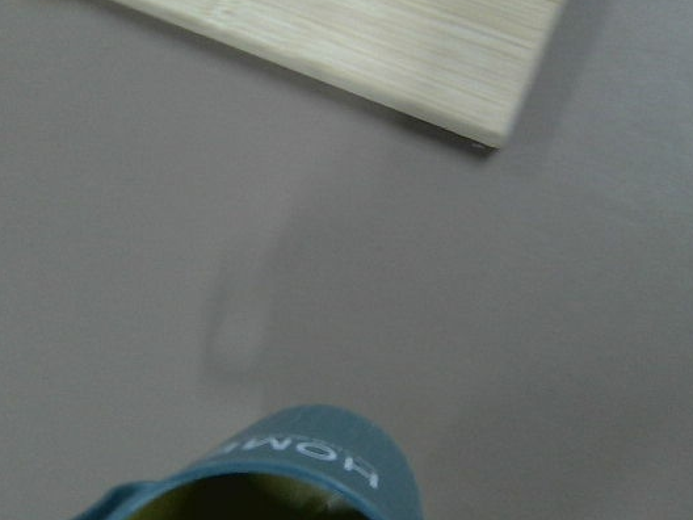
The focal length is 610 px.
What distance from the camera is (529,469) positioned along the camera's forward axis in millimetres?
253

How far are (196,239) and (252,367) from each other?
0.068 m

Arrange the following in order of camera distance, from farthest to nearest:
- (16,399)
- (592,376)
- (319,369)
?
(16,399) > (319,369) > (592,376)

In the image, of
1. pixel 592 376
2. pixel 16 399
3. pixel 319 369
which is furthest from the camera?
pixel 16 399

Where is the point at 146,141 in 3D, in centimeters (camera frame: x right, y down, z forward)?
(-10.1, -6.0, 31.2)

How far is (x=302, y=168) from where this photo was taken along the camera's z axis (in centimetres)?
29.1

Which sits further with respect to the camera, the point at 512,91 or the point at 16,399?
the point at 16,399

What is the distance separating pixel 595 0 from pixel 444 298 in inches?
5.85

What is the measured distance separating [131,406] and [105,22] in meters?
0.198

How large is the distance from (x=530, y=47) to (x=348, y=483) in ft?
0.641

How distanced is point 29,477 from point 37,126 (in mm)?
180

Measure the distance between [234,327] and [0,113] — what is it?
17.8cm

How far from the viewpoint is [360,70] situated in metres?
0.271

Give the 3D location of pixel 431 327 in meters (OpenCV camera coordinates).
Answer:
(0.038, 0.030, 0.269)

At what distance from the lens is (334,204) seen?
28.5 cm

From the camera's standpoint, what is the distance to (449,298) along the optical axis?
268 millimetres

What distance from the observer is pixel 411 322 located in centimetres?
27.1

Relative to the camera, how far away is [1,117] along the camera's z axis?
33.4 centimetres

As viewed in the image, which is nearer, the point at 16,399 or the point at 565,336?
the point at 565,336

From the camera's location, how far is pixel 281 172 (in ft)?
0.962

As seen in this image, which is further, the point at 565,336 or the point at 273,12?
the point at 273,12

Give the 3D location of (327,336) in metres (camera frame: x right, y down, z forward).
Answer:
(-0.009, 0.035, 0.280)

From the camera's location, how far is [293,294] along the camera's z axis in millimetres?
286
